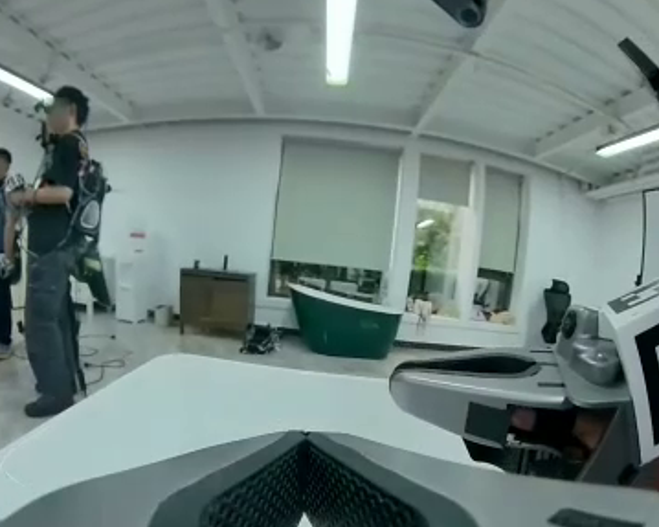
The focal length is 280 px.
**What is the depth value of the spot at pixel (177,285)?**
~3.27 m

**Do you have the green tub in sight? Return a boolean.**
true

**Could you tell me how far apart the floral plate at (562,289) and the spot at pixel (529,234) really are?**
I can't tell, because I don't see any floral plate.

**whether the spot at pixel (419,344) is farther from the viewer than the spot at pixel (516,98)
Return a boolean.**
true

